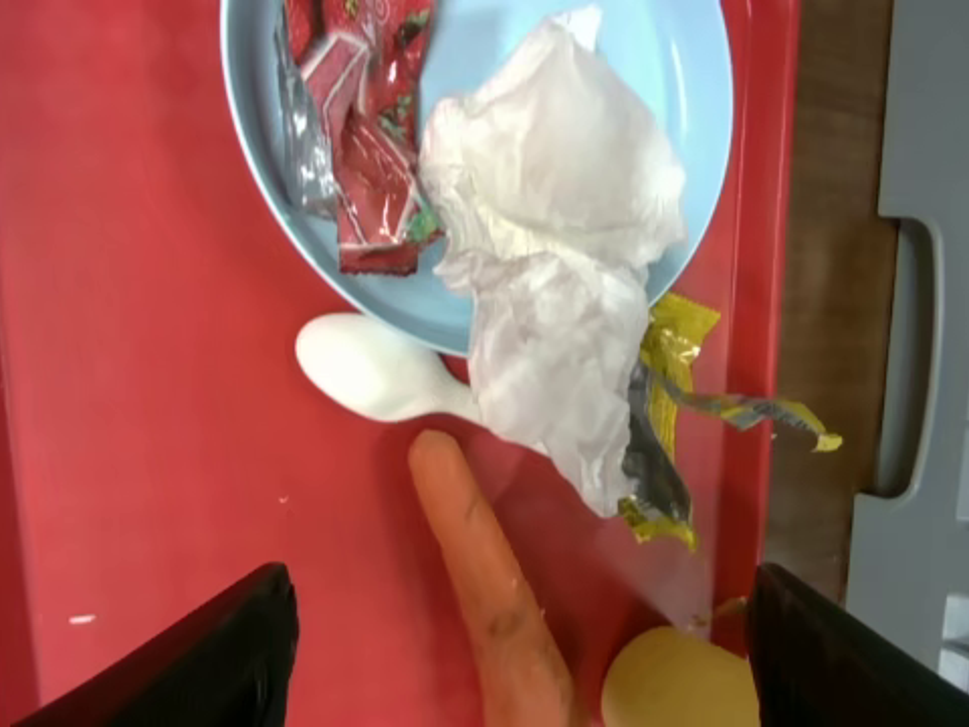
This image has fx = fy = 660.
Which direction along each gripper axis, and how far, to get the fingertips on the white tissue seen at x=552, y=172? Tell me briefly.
Move 0.3 in right, 1.5 in up and 5.2 in forward.
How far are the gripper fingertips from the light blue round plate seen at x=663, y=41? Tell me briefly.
Approximately 9.2 in.
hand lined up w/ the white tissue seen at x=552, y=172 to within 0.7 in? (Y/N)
N
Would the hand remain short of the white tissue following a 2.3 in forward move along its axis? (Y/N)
Y
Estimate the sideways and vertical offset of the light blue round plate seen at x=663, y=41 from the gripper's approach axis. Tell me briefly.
Shift 2.1 in right and 2.9 in up.
